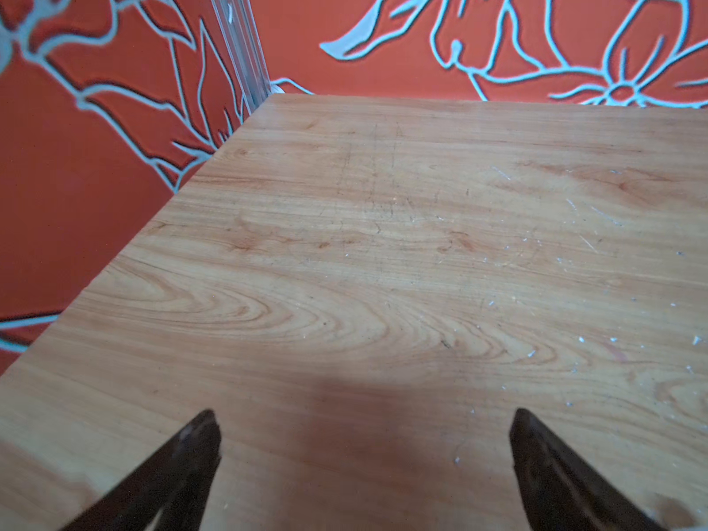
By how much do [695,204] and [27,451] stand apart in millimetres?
493

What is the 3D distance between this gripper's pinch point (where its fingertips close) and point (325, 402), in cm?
8.5

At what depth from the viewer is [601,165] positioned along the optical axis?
0.28m

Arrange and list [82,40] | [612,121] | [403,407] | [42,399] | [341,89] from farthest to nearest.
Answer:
[341,89], [612,121], [82,40], [42,399], [403,407]

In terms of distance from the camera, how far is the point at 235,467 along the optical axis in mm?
160

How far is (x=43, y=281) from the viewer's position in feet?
0.86

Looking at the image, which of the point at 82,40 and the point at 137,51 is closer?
the point at 82,40

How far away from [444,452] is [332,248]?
0.15m

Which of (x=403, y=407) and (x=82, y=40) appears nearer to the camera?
(x=403, y=407)

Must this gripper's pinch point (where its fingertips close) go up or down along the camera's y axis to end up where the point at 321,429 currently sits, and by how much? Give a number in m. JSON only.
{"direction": "down", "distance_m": 0.036}

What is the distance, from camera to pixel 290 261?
0.24 meters

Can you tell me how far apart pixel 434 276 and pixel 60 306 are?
327 millimetres

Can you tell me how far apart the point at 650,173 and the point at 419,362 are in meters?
0.28

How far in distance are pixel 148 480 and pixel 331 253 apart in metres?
0.19

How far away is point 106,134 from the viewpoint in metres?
0.29

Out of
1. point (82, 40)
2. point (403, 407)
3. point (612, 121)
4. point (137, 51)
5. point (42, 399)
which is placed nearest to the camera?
point (403, 407)

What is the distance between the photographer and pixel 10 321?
24.4 cm

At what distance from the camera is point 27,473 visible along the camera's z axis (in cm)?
16.9

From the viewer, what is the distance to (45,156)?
0.814 ft

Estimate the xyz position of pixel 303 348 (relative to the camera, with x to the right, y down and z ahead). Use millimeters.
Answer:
(-32, 50, 197)

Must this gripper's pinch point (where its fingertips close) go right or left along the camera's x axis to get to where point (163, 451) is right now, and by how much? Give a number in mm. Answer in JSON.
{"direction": "left", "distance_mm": 48}

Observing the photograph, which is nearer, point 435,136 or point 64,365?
point 64,365

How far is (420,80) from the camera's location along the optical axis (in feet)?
1.35

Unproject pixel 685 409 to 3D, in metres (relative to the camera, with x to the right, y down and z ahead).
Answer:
(0.173, 0.070, 0.154)

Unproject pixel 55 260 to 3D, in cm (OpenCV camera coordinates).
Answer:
(-25.9, -0.4, 26.6)

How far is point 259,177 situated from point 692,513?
369 millimetres

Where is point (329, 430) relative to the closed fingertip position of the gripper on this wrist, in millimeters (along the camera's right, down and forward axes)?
(-15, 36, 70)
